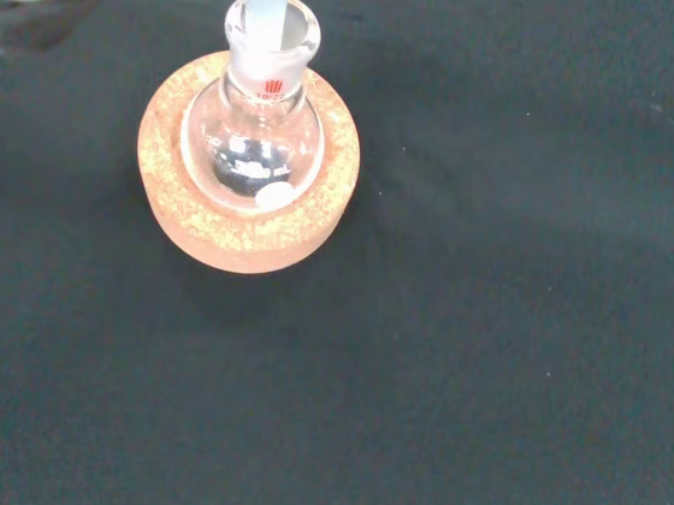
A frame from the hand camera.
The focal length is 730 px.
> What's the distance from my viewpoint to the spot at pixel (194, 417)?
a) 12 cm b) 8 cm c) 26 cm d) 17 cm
c
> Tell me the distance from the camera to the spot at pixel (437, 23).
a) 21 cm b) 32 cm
b
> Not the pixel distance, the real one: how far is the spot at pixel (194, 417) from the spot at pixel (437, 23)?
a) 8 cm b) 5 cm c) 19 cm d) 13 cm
c
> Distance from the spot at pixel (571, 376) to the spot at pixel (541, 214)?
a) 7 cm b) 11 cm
a
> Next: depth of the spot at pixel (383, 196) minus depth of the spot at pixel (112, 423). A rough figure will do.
4 cm
